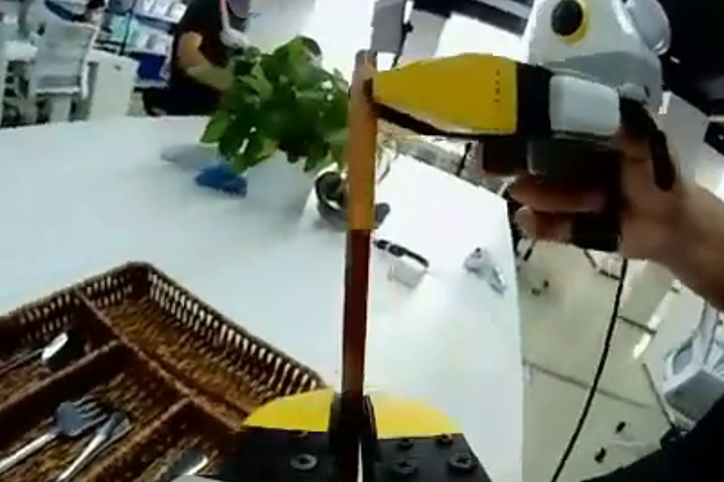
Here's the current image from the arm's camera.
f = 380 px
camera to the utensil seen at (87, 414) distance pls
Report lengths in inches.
8.6in

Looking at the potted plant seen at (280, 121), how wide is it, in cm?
25.5cm

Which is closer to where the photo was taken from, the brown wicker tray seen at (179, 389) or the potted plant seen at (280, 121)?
the brown wicker tray

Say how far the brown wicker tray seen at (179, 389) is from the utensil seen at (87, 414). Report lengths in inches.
3.6in

